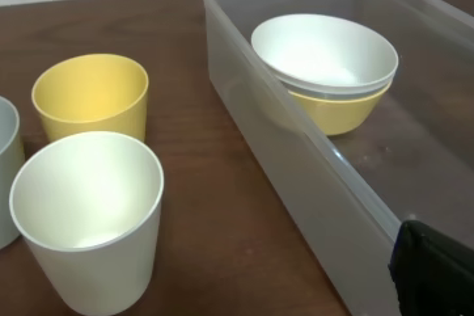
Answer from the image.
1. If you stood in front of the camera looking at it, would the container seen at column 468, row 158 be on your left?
yes
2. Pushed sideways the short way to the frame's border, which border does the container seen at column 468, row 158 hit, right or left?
right
